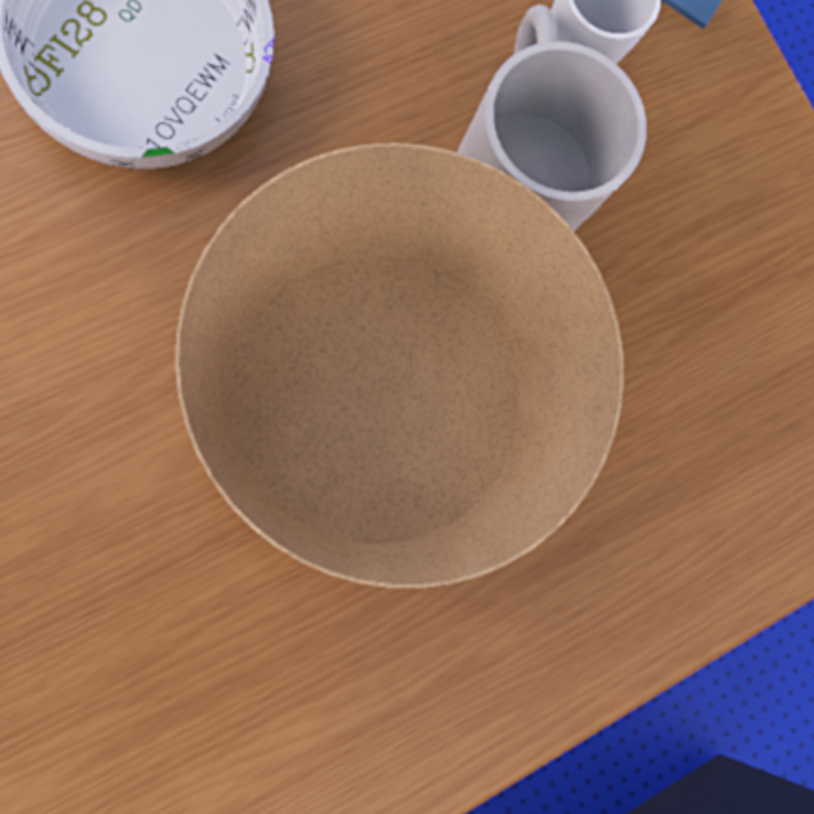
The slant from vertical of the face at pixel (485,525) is 15 deg.
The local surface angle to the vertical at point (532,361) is 16 deg.
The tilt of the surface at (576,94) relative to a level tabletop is 90 deg.
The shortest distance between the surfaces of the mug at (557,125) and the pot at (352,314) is 13 mm.
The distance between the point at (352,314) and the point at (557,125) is 150 mm.
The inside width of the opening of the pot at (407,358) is 180 mm.
